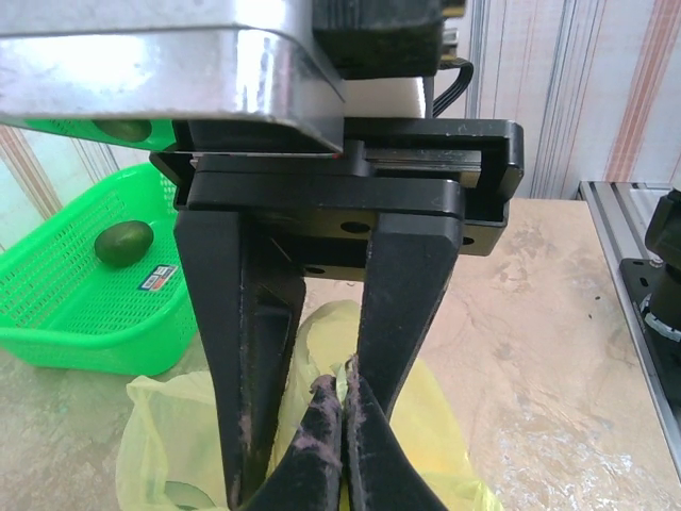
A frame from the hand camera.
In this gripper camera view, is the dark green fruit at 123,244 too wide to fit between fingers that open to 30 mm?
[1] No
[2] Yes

2

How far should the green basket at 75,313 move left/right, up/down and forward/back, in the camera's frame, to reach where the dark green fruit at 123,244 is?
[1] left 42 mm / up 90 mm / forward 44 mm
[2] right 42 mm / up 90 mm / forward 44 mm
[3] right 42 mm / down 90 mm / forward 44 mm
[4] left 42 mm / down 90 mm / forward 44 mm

2

